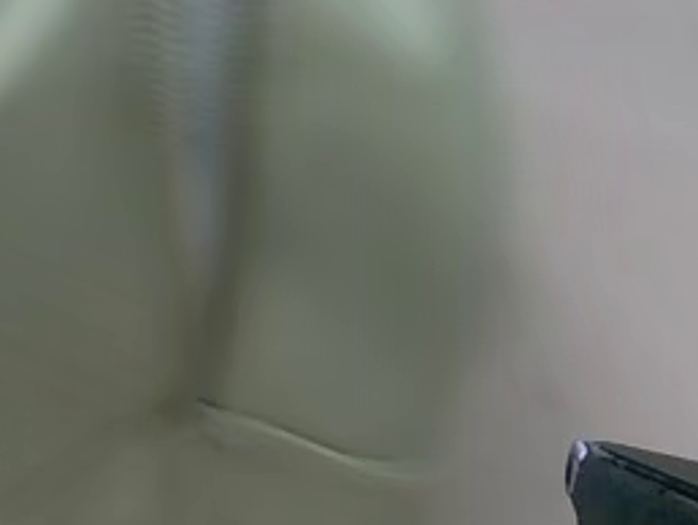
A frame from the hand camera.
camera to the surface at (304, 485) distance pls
Roughly 19.4 centimeters from the viewpoint.

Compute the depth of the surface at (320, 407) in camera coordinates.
I'd say 18.1 centimeters.

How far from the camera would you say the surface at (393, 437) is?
Estimated at 18.7 centimeters.

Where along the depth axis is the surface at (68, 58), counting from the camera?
I'd estimate 13.0 centimeters.

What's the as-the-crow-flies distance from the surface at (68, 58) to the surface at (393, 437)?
9.0 centimeters

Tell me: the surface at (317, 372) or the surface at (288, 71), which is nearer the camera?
The surface at (288, 71) is closer to the camera.

